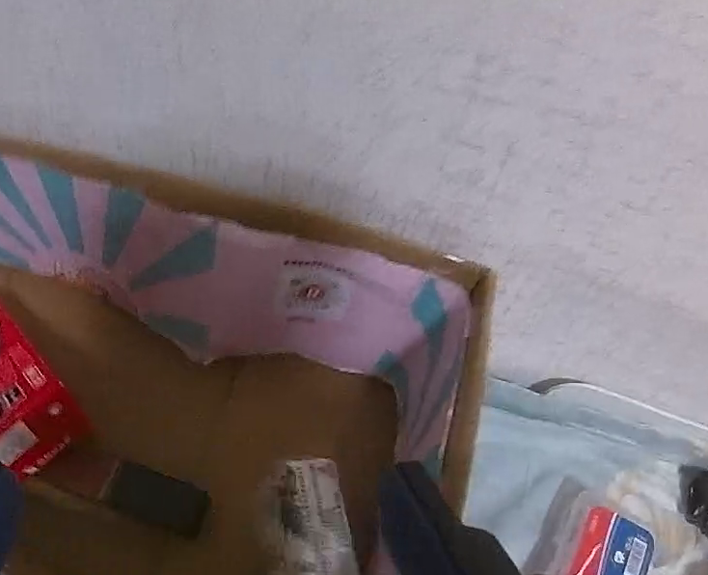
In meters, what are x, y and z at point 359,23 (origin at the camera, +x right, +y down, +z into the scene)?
(0.004, -0.067, 0.142)

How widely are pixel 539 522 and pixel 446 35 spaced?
0.20 metres

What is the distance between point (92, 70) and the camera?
0.551 ft

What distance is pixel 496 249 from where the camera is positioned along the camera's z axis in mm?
195

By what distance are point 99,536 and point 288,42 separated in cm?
19.8

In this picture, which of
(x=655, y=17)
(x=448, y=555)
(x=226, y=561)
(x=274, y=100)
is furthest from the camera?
(x=226, y=561)

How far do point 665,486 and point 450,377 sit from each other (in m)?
0.16

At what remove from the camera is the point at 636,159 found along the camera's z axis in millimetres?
152

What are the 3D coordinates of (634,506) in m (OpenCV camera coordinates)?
(0.143, 0.101, 0.255)

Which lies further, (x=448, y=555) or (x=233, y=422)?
(x=233, y=422)

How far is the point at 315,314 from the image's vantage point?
22.7 cm

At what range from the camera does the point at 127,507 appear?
0.698 feet

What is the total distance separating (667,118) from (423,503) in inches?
4.58

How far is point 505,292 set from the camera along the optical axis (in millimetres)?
212

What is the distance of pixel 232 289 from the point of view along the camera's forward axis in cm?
21.8

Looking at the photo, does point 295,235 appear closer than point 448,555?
No

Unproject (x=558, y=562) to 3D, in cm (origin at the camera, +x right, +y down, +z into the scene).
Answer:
(9.6, 11.6, 23.0)

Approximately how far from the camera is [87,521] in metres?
0.21

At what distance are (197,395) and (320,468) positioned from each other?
0.07 metres

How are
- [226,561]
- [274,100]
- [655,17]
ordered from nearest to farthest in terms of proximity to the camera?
1. [655,17]
2. [274,100]
3. [226,561]

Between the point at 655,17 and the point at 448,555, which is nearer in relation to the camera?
the point at 448,555

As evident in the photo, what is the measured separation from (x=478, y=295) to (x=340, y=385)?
90 mm

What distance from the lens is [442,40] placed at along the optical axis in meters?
0.14
